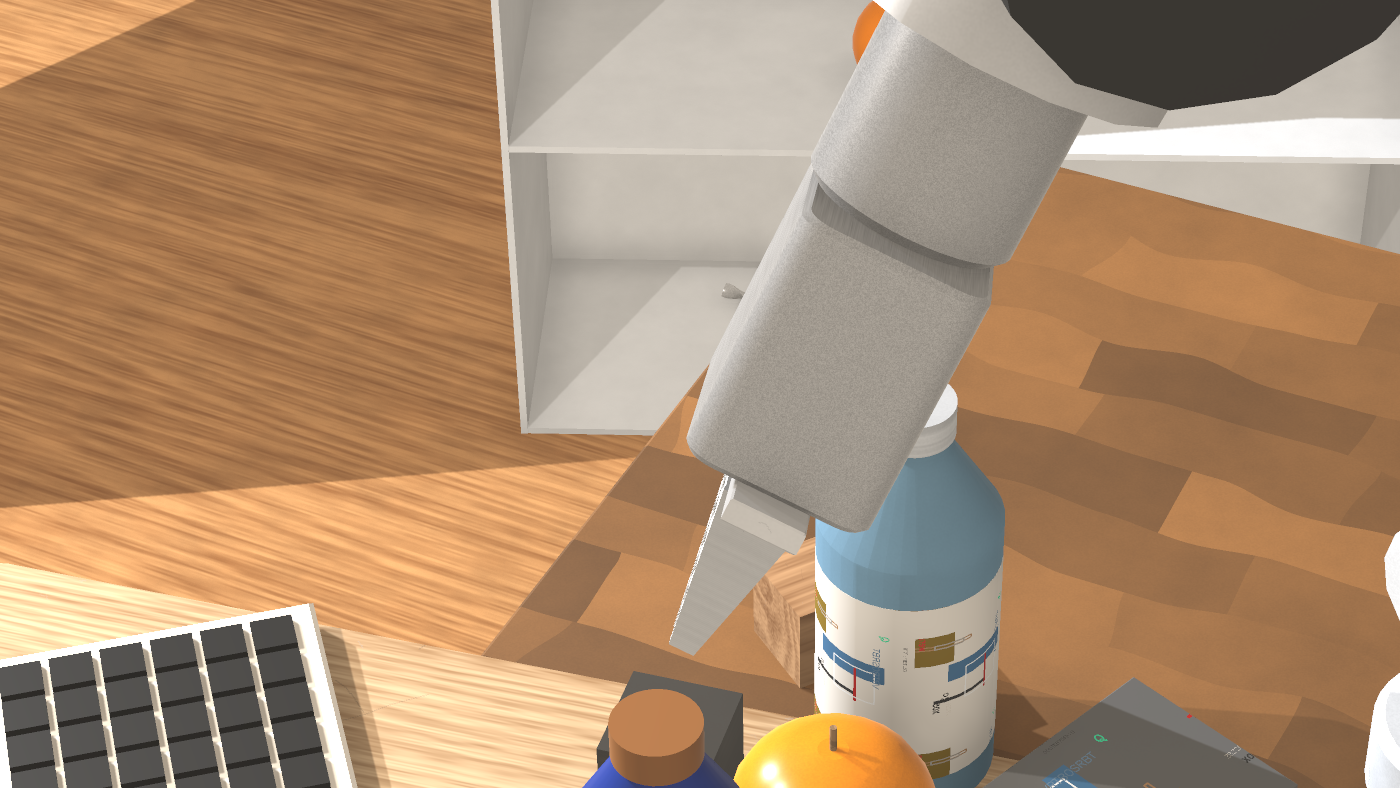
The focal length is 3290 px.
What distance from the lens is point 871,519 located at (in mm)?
750

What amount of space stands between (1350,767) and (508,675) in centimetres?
31.5

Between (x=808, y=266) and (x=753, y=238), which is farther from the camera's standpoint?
(x=753, y=238)

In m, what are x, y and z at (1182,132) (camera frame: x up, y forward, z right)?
(0.195, 2.458, 0.361)

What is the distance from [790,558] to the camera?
1241 millimetres

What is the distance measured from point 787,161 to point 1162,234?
128.8 centimetres

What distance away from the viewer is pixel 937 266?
0.736 m

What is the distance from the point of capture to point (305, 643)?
4.072 ft

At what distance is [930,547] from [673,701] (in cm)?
12.6

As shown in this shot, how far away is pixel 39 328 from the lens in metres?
2.756

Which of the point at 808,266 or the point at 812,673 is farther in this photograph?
the point at 812,673

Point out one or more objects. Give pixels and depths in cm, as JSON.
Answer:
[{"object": "bottle", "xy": [918, 608], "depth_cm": 112.4}]

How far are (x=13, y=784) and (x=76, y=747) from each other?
27mm

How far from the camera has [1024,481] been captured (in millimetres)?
1329

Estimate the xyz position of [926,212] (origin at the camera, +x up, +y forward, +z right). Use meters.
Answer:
(0.040, 0.731, 0.050)

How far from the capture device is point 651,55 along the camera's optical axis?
8.379 ft

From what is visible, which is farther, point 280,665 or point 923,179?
point 280,665

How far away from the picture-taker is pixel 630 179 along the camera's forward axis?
2754mm
